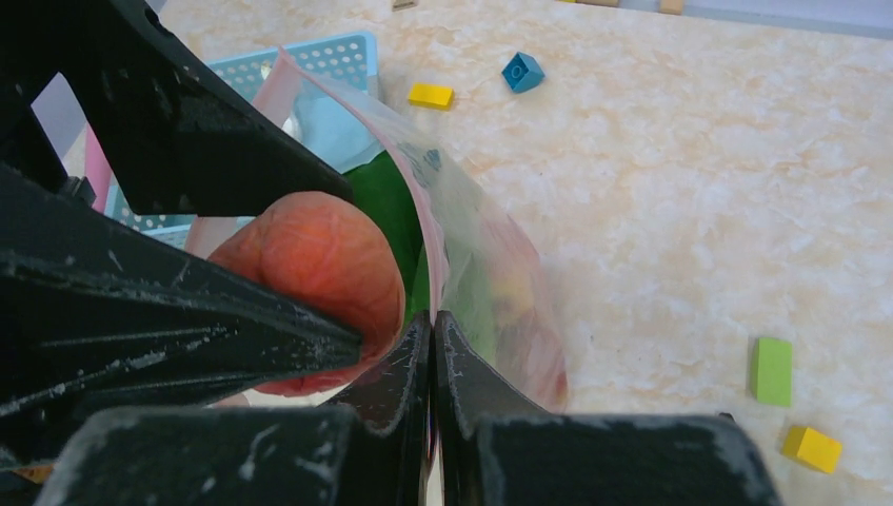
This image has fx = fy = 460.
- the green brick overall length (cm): 5
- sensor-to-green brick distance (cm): 38
